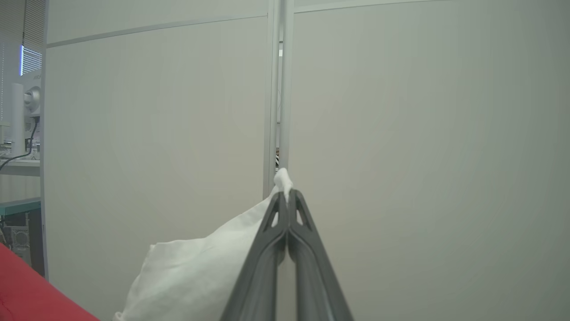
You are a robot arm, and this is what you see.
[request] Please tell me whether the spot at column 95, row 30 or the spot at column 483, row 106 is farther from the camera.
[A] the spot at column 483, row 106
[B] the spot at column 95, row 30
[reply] B
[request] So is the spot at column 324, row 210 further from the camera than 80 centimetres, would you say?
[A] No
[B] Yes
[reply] A
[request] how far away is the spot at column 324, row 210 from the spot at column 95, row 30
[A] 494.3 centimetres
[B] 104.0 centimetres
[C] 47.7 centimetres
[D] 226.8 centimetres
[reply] B
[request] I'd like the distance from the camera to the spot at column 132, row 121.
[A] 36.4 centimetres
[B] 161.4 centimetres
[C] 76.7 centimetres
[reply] C
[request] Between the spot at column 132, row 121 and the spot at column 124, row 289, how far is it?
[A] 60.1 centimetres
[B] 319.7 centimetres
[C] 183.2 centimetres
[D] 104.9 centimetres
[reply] A
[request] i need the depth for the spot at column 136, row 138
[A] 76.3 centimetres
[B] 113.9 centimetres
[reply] A
